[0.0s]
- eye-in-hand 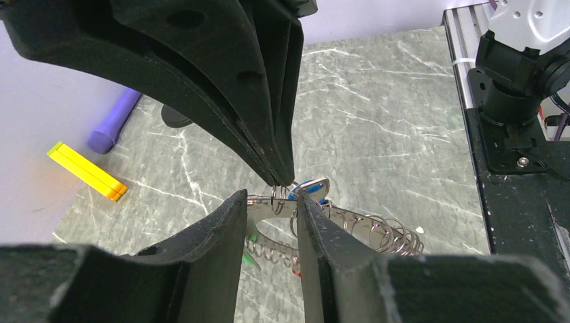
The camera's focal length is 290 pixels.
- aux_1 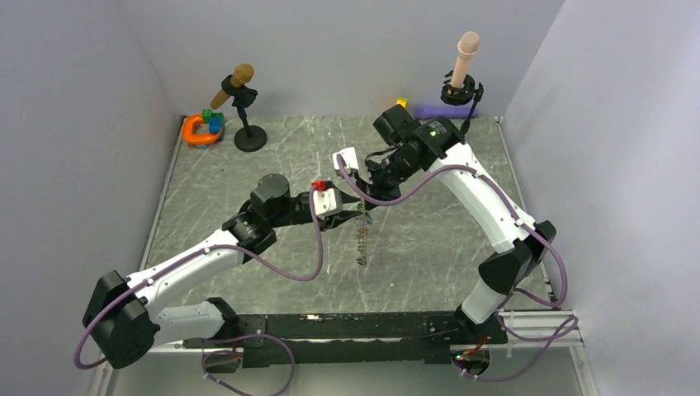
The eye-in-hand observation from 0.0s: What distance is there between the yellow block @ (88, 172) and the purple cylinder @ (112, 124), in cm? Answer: 16.1
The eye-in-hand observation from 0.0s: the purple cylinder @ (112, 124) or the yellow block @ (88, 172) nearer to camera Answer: yellow block
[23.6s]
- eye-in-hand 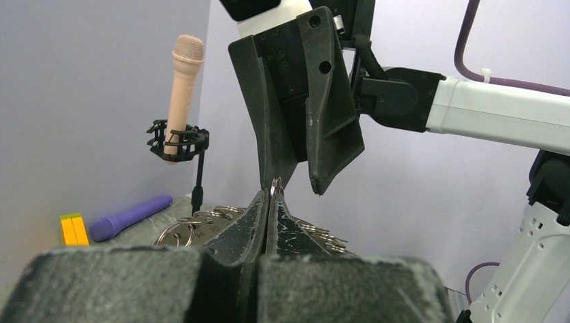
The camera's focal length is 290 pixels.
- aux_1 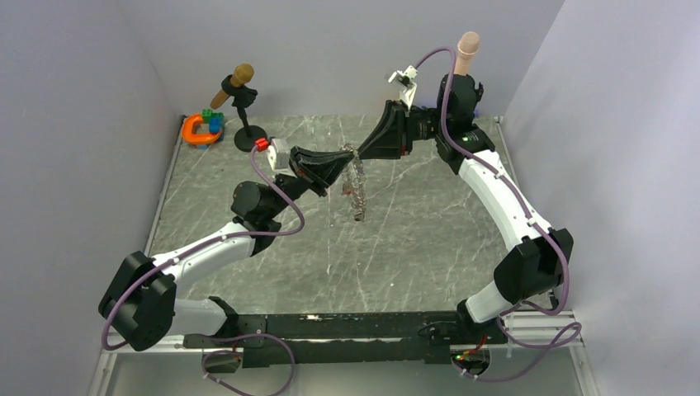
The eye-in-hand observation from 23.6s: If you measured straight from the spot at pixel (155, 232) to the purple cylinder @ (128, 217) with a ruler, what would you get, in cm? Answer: 7.0
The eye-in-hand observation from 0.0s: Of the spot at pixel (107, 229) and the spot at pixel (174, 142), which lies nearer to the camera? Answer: spot at pixel (107, 229)
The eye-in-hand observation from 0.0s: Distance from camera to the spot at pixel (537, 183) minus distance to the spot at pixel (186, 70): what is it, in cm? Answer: 27.2
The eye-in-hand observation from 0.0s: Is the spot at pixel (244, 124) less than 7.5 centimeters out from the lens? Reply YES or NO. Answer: NO
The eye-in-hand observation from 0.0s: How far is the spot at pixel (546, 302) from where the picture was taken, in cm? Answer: 3.1
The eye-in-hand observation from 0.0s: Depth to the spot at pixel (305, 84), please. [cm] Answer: 58.5
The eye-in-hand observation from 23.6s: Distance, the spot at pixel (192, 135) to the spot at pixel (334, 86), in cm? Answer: 40.0
